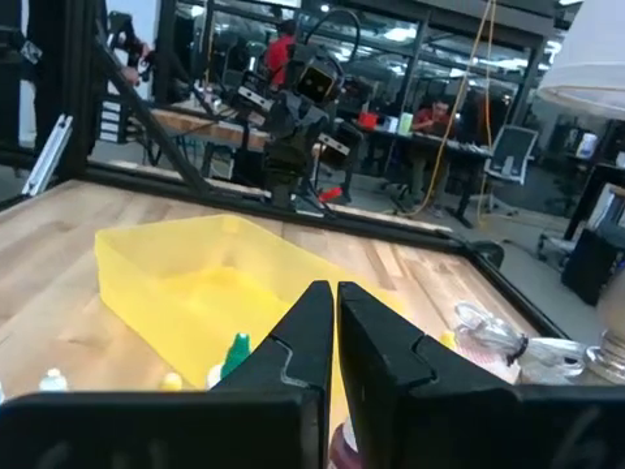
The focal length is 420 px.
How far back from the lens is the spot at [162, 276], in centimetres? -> approx. 47.0 cm
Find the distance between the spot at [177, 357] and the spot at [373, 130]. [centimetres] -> approx. 421.3 cm
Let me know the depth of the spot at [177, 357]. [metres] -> approx. 0.338 m
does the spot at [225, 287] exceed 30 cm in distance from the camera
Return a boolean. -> true
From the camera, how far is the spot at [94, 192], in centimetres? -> approx. 68.4 cm
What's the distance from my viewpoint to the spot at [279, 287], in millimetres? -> approx. 496 mm
